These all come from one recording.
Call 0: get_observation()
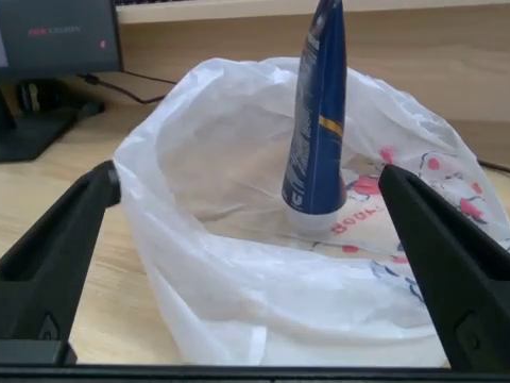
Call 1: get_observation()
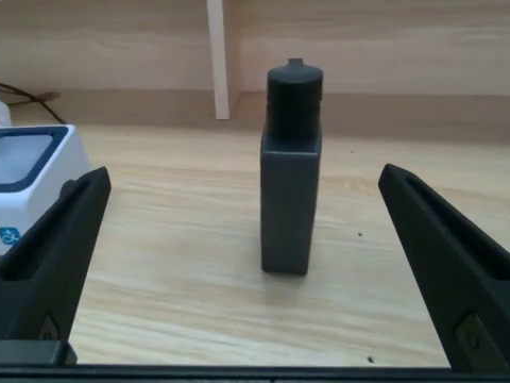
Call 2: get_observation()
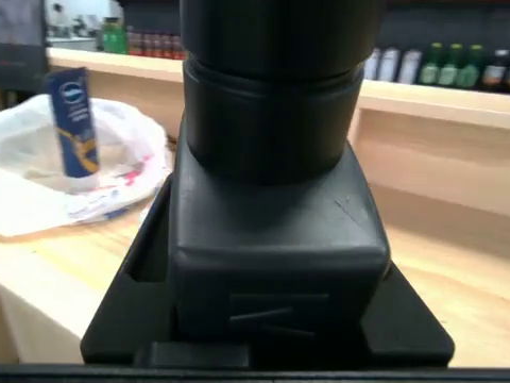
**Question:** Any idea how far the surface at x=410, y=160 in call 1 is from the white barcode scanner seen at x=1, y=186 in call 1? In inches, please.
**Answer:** 15.0in

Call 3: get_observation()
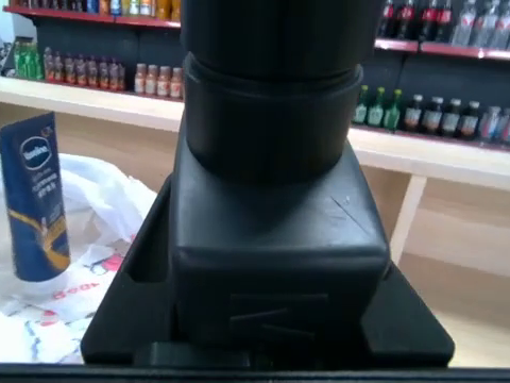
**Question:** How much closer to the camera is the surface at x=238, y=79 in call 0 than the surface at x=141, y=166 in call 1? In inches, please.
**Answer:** 3.1in

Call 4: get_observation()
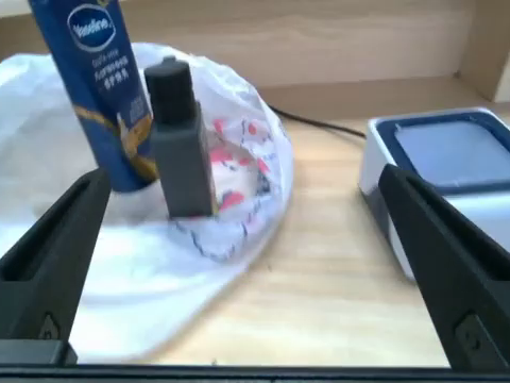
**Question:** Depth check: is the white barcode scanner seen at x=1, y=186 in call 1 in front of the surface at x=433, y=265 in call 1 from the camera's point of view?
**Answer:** nope

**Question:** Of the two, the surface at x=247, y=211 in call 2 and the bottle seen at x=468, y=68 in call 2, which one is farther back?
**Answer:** the bottle seen at x=468, y=68 in call 2

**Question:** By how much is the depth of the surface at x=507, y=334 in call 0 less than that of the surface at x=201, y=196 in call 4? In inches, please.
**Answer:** 7.6in

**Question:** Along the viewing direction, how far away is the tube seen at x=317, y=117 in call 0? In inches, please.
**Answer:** 9.9in

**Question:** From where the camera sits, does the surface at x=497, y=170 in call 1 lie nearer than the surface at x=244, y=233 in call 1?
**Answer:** nope

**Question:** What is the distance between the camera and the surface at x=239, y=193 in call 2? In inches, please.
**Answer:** 2.7in

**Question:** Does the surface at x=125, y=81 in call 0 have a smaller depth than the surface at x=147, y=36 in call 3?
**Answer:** yep

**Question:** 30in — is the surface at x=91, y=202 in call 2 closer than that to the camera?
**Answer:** yep

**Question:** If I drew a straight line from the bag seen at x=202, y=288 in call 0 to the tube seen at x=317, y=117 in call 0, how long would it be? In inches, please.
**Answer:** 5.6in

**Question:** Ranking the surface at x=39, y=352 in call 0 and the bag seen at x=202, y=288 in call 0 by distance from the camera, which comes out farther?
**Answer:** the bag seen at x=202, y=288 in call 0

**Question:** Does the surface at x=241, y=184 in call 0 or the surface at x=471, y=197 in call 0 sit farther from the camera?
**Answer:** the surface at x=241, y=184 in call 0

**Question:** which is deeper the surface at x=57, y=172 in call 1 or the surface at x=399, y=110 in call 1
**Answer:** the surface at x=399, y=110 in call 1

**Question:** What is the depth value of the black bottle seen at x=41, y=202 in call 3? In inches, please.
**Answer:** 13.1in

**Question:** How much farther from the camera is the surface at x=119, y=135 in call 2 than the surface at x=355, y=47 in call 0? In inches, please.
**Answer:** 4.8in

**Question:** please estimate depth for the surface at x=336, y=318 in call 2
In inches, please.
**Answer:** 2.7in

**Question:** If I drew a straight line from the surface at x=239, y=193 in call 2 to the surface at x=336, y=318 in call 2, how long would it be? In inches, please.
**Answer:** 1.2in

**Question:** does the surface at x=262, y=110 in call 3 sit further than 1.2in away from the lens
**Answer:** yep

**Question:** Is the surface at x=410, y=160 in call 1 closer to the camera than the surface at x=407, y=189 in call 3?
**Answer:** yep

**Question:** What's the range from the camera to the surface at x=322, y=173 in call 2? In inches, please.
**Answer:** 2.9in

